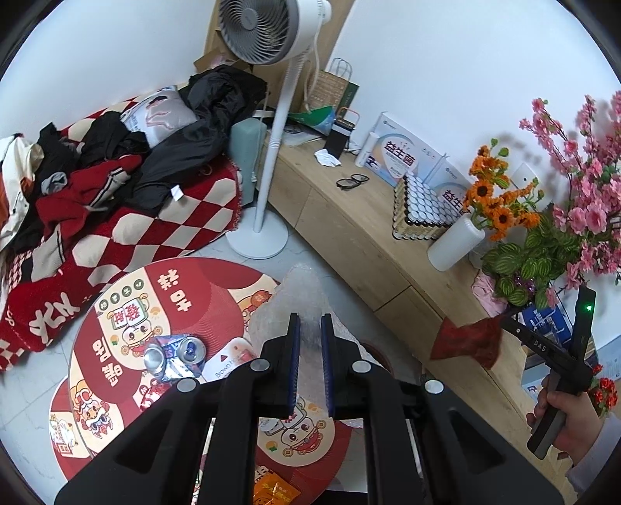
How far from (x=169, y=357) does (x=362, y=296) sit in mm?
663

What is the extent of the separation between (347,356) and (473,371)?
0.818 m

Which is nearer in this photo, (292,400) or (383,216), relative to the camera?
(292,400)

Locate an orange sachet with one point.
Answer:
(271, 491)

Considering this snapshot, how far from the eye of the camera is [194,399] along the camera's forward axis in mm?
55

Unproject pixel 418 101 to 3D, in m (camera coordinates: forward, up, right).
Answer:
(0.692, 0.593, 0.414)

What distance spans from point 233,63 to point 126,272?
0.914 metres

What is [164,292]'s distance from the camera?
0.417 metres

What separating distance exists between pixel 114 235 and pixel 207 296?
446mm

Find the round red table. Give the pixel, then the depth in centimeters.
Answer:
(128,303), 37.5 centimeters

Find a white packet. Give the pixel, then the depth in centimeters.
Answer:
(229, 363), 38.4 centimeters

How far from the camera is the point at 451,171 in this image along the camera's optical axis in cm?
67.6

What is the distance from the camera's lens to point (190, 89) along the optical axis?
686 millimetres

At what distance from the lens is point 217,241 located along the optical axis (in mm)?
1024

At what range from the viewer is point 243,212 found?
1.116m

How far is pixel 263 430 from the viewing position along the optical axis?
33.5 cm

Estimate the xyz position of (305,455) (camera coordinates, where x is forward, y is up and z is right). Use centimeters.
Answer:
(32.7, -36.3, -0.6)

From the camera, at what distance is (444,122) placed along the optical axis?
67.0 cm

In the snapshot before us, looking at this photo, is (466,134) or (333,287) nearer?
(466,134)

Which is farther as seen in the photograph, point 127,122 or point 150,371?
point 127,122
